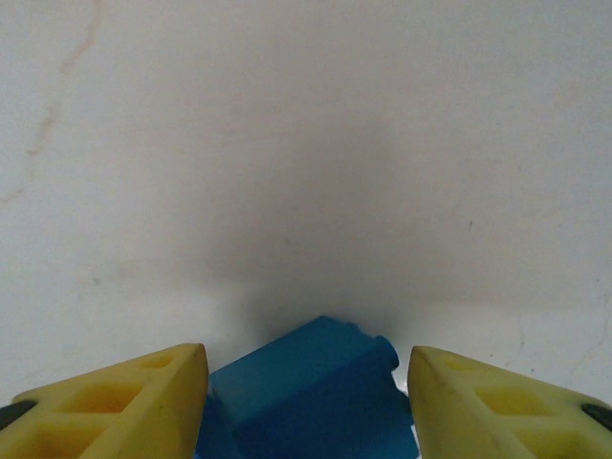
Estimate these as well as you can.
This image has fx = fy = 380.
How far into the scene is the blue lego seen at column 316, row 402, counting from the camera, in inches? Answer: 3.3 in
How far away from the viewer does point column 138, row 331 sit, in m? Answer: 0.123 m
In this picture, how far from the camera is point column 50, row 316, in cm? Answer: 12.5 cm
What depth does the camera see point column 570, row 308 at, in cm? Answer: 10.9 cm
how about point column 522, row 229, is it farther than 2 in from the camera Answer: yes
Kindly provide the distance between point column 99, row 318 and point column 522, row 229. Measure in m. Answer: 0.134 m
